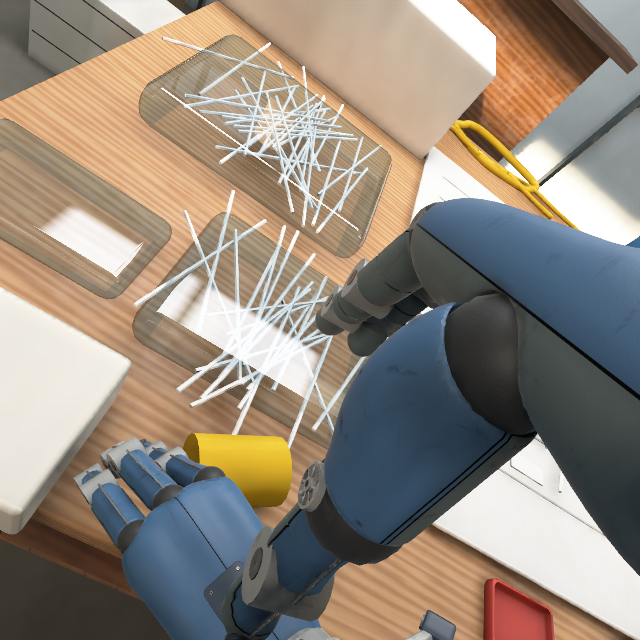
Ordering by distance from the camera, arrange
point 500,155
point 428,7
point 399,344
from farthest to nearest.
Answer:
point 500,155
point 428,7
point 399,344

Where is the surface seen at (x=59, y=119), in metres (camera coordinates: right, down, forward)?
(-0.453, -0.348, 0.767)

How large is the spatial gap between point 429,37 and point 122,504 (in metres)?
1.325

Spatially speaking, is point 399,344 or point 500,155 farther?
point 500,155

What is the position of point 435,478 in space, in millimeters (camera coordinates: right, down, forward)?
(31, 43, 120)

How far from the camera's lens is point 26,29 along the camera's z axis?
1878mm

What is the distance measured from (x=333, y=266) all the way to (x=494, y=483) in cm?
53.4

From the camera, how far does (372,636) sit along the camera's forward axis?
598mm

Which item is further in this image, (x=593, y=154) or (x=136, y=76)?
(x=593, y=154)

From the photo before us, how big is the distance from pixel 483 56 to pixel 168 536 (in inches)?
55.54

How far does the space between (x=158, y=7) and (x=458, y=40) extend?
4.121ft

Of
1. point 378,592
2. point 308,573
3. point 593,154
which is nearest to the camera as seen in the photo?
point 308,573

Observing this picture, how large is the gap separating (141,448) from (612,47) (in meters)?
2.038

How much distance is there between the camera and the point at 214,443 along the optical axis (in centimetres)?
53.4

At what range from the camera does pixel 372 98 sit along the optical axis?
4.424ft

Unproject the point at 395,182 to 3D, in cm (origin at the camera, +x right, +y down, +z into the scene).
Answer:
(22.0, -40.1, 128.6)

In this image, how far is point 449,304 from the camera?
127mm

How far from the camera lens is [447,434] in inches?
4.48

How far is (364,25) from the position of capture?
1222mm

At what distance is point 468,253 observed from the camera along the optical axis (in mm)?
137

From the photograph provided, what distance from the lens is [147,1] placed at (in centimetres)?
173.2

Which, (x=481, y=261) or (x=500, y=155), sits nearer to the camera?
(x=481, y=261)

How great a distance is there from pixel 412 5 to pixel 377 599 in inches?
53.02
